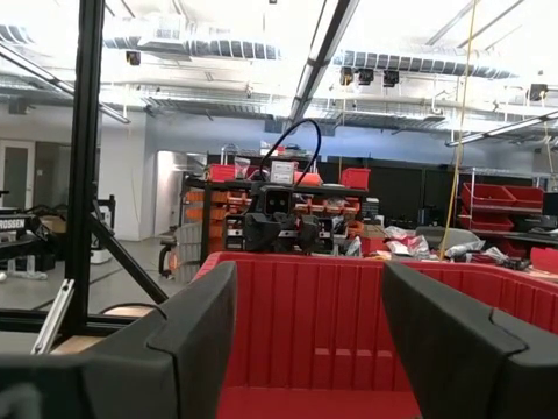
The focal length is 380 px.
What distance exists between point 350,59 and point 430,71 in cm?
81.8

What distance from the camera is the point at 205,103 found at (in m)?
4.873

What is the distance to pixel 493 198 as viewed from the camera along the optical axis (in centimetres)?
429.5

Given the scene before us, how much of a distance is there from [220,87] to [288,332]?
14.473 feet

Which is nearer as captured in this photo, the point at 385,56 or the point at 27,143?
the point at 385,56

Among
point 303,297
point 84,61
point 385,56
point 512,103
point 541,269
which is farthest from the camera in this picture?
point 512,103

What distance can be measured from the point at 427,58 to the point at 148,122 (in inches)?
146.24

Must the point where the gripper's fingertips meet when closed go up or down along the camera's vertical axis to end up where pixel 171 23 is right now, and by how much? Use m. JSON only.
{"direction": "up", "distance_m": 1.743}

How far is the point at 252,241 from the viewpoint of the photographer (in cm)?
56.6

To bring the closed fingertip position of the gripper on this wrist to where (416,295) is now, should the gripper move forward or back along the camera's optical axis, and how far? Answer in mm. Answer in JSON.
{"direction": "back", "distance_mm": 25}

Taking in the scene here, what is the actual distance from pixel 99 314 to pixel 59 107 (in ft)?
17.677

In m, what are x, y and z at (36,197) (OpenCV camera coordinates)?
(-3.311, -0.167, 5.063)

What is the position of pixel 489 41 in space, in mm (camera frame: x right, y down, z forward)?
(1997, -1590, 3589)

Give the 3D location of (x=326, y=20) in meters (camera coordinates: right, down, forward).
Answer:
(0.296, -1.188, 2.377)

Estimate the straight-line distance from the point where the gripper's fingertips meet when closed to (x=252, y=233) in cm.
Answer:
46.1

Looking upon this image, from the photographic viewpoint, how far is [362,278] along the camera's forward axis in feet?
1.827

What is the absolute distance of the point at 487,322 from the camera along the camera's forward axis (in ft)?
0.226

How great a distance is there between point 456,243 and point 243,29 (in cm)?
266.3

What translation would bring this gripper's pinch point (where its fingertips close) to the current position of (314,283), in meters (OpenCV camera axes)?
(0.043, 0.089, 0.444)

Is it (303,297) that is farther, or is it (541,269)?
(541,269)

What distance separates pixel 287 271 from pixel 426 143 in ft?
16.285

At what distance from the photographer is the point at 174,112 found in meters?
5.338

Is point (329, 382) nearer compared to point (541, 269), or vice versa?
point (329, 382)

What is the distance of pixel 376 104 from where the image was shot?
464.6cm

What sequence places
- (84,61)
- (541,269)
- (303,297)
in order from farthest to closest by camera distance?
(541,269), (84,61), (303,297)

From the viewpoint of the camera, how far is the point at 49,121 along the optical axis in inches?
202.07

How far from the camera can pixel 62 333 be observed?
27.06 inches
